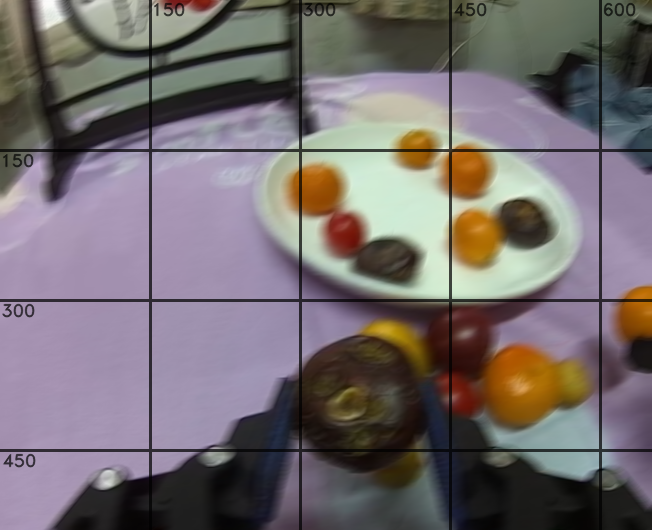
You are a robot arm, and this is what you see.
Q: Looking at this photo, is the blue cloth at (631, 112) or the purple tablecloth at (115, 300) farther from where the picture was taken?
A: the blue cloth
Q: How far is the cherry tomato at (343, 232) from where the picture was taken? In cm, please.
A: 24.0 cm
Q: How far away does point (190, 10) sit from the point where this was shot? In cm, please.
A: 34.5 cm
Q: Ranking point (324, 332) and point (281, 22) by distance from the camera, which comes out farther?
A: point (281, 22)
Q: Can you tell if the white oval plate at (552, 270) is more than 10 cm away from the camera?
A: yes
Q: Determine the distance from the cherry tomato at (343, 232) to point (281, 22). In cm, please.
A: 95.1 cm
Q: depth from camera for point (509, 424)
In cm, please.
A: 16.6 cm
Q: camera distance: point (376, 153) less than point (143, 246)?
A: no
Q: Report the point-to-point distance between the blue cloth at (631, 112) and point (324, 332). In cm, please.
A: 118.7 cm
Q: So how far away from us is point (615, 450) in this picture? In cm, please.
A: 14.2 cm
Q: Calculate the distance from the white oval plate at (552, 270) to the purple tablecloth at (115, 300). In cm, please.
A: 29.9 cm
